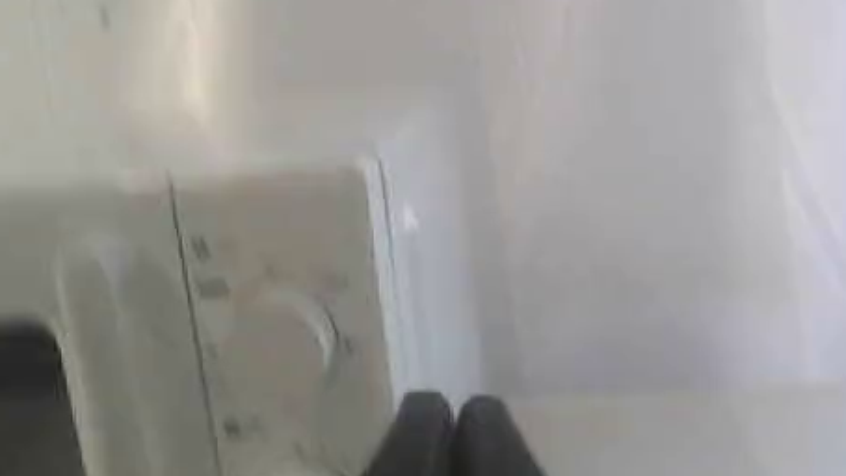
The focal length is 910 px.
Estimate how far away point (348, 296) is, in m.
0.373
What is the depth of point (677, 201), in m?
0.789
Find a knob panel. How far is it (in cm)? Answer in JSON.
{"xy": [274, 222], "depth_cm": 36.6}
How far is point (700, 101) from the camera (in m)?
0.766
